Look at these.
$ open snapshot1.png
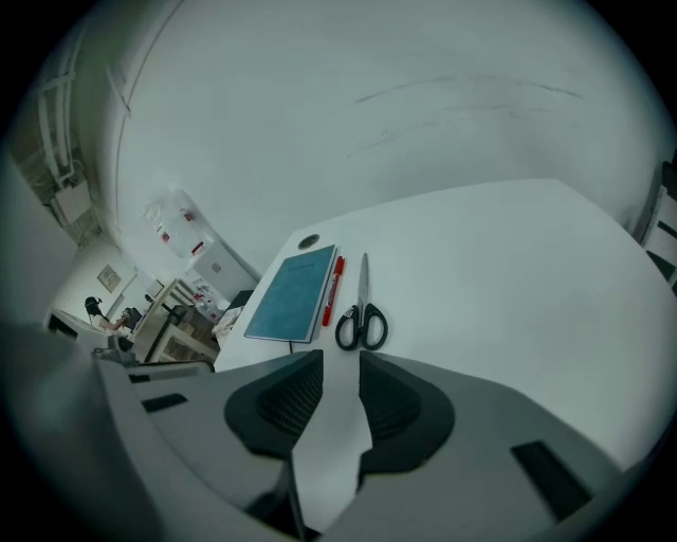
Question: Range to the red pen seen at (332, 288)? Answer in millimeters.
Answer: 260 millimeters

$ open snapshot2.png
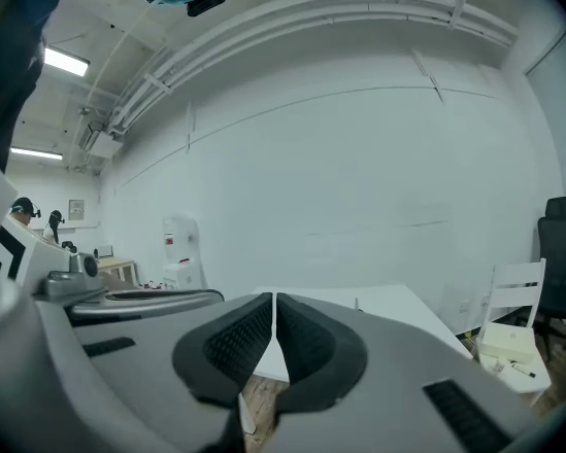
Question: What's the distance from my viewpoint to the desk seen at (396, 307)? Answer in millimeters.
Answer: 573 millimeters

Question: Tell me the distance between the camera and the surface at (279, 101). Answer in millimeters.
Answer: 1089 millimeters

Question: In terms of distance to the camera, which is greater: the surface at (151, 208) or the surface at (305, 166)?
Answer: The surface at (151, 208)

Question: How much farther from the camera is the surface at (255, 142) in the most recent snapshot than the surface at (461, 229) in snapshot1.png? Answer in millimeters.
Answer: 952 millimeters

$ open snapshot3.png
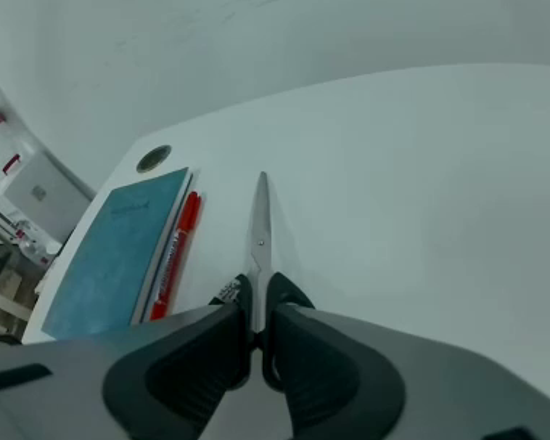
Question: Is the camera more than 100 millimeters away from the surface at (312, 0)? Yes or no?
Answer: Yes

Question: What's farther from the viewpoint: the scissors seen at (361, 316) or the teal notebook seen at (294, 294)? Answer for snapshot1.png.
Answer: The teal notebook

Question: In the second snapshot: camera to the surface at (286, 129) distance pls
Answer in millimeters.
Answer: 1101 millimeters

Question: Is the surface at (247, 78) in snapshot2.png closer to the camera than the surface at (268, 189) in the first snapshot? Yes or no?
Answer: No

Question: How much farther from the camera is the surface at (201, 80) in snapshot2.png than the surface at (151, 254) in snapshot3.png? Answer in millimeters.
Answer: 1198 millimeters

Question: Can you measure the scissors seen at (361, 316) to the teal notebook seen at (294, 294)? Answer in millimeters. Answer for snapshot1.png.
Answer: 136 millimeters

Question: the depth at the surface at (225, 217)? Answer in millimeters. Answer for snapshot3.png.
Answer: 201 millimeters

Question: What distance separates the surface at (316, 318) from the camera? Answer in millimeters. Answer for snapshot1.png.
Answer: 232 millimeters

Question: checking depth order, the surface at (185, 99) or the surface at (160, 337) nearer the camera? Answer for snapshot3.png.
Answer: The surface at (160, 337)

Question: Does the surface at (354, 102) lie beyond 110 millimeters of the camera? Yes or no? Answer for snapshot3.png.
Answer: Yes

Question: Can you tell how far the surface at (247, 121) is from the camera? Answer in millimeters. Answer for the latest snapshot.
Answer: 304 millimeters

